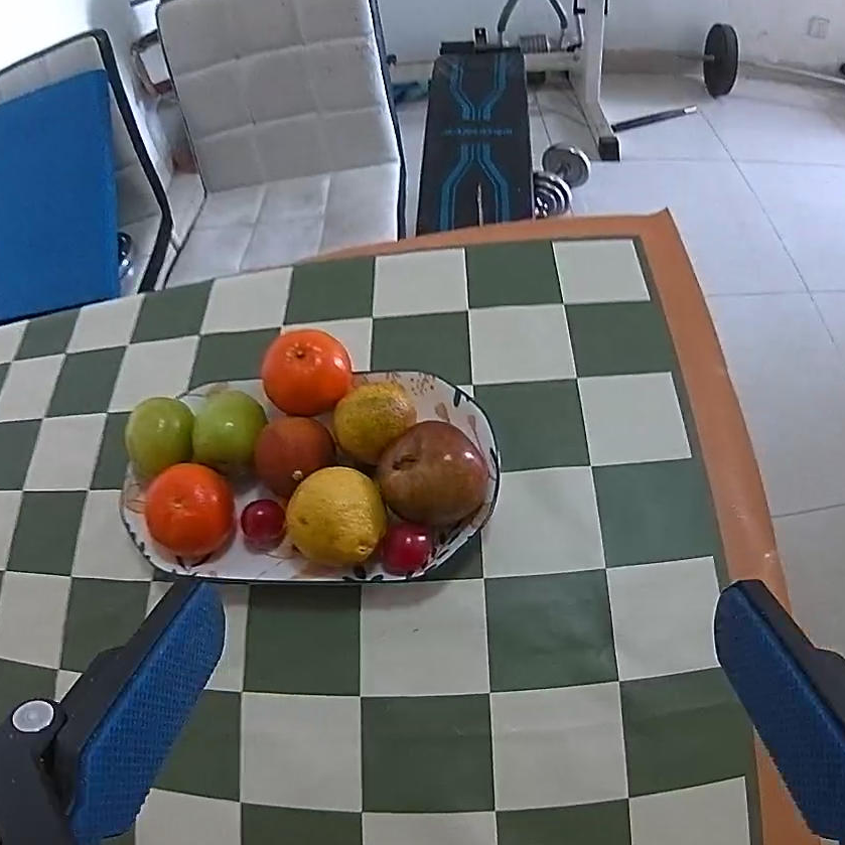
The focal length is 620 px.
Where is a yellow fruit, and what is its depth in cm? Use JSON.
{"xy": [333, 514], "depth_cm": 34.5}
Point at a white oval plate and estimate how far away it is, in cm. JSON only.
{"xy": [434, 395], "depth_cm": 43.7}
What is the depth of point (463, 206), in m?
1.466
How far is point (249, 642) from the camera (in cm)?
37.0
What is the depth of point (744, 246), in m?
1.533
